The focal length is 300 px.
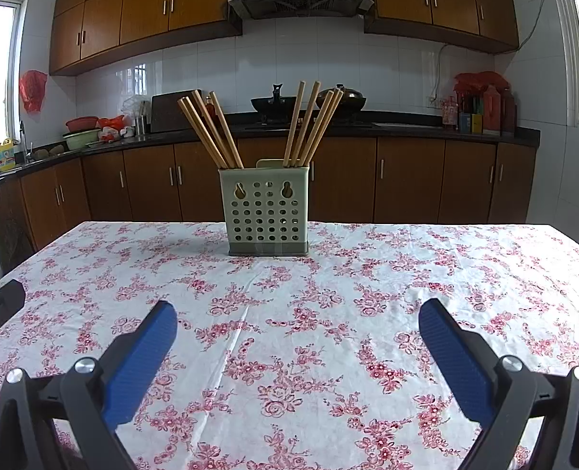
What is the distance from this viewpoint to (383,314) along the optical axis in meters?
0.32

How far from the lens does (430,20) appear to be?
129.9cm

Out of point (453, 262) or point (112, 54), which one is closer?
point (453, 262)

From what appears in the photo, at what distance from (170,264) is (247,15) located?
191.5cm

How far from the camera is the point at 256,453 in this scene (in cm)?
17.3

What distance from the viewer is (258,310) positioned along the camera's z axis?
0.34 meters

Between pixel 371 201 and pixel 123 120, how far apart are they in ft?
6.39

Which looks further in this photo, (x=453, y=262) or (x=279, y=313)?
(x=453, y=262)

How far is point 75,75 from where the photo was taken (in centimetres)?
181.8

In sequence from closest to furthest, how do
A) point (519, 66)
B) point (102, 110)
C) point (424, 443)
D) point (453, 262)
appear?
1. point (424, 443)
2. point (453, 262)
3. point (519, 66)
4. point (102, 110)

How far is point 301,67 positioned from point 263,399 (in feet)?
6.75

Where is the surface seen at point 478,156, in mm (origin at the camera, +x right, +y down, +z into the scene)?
(1109, -450, 1426)

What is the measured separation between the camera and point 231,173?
40.8 centimetres

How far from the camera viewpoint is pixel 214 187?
5.269 feet

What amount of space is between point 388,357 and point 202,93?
2.15 meters

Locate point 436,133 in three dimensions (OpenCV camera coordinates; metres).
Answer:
(0.802, -0.549, 1.398)

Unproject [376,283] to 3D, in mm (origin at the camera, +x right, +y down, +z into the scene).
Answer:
(118, 66, 382)

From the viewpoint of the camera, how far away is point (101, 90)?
1923 mm

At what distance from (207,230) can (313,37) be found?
1827 mm

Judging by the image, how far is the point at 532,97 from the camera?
1.29 meters

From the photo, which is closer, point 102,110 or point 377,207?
point 377,207

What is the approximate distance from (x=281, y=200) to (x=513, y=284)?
37.8cm

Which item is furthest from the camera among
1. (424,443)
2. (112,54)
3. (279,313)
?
(112,54)
